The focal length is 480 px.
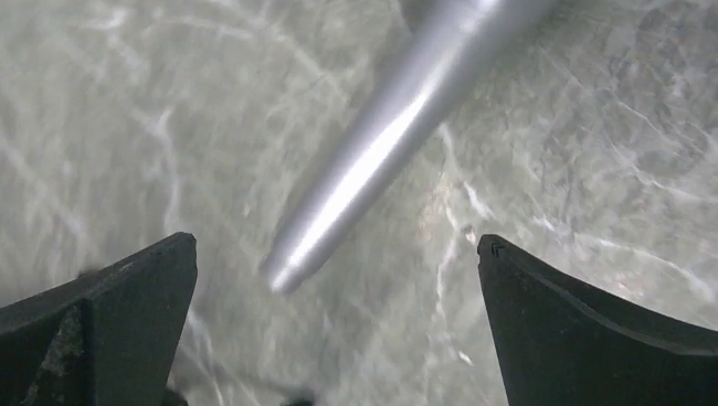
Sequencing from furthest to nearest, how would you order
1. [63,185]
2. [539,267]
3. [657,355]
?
[63,185] → [539,267] → [657,355]

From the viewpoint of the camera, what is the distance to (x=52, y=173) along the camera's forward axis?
34.5 centimetres

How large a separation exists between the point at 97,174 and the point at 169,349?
0.246m

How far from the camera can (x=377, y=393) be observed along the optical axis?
0.301 metres

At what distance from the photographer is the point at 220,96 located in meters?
0.275

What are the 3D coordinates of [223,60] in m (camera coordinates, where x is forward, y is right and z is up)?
(0.267, -0.077, 0.081)

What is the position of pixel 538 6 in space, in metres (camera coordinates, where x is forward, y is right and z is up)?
(0.196, 0.075, 0.082)

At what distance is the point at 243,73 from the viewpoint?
265 mm

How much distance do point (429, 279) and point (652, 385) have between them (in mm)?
202

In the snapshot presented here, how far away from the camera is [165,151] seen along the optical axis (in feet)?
0.990

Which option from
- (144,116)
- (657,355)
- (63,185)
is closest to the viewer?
(657,355)

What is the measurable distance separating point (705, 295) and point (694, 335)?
18.1cm

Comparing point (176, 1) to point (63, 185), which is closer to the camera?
point (176, 1)

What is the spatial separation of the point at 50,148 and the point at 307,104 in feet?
0.691

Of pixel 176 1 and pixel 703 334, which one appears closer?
pixel 703 334

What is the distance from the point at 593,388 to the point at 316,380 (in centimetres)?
26.0

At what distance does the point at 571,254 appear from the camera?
0.766 ft

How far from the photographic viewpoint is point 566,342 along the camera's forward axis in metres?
0.088

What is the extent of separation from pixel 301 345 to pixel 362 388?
0.047m

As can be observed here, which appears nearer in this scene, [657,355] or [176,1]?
[657,355]

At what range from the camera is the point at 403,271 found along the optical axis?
0.268 meters

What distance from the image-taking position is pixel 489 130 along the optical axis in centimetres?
22.9

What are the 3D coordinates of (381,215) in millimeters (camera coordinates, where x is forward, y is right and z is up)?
(262, 12, -7)
